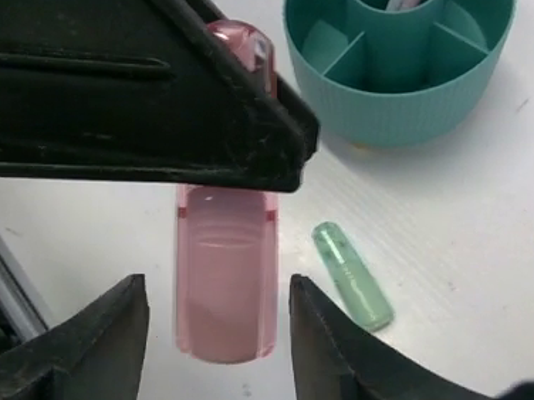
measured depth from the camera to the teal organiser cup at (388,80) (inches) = 15.7
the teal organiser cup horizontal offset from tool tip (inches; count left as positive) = -4.4
